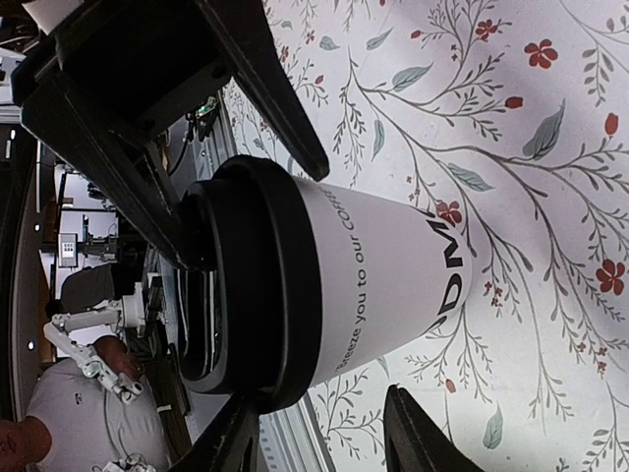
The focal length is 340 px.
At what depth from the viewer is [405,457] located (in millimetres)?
72

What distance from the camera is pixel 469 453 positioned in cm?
14.2

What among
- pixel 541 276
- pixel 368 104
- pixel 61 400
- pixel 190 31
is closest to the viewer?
pixel 190 31

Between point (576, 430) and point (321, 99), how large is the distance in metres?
0.273

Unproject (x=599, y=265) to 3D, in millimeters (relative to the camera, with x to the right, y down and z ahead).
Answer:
(116, 13, 102)

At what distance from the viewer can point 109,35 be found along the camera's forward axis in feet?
0.266

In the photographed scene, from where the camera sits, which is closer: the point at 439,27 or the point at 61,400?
the point at 439,27

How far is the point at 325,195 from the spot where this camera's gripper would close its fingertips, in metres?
0.064

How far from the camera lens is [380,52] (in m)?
0.202

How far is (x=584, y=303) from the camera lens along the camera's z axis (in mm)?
107

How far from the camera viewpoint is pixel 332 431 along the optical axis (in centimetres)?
23.6

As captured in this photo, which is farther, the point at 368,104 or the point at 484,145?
the point at 368,104

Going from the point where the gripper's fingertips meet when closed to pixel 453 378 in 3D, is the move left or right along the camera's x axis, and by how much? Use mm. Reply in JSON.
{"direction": "right", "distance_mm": 72}

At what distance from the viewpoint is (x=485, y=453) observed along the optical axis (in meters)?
0.135

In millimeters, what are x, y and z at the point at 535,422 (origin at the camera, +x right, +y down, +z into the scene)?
(103, 89, 117)

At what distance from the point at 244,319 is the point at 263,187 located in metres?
0.033

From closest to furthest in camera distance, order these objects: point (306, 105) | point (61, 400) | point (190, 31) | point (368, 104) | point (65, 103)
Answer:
point (65, 103) → point (190, 31) → point (368, 104) → point (306, 105) → point (61, 400)

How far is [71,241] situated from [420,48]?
3839 mm

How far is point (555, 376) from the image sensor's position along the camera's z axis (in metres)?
0.113

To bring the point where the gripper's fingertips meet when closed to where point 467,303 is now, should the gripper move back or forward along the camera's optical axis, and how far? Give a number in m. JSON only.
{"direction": "forward", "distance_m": 0.062}

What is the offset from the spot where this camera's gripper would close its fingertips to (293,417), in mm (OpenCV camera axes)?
(-22, 120, 189)

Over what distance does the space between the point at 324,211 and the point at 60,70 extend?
99 mm

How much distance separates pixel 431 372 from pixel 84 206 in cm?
405.7

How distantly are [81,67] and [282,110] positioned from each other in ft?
0.239

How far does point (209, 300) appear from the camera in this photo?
96mm

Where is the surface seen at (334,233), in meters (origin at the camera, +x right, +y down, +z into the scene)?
(0.005, 0.000, 0.088)

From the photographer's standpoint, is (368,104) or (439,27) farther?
(368,104)
